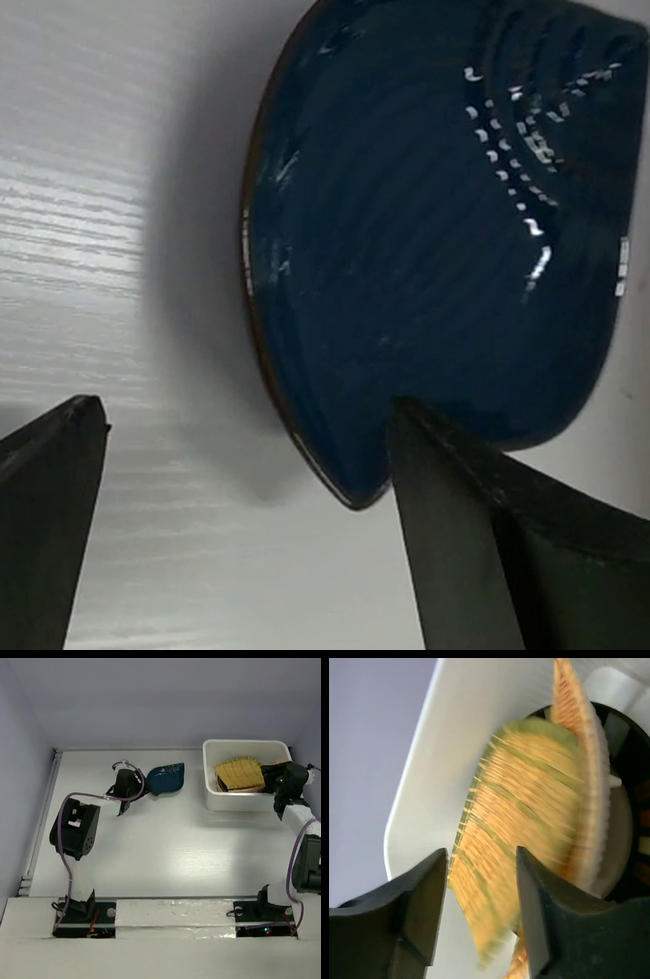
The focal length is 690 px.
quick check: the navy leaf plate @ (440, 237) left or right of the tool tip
The navy leaf plate @ (440, 237)? right.
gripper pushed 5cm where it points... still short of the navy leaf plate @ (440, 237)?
yes
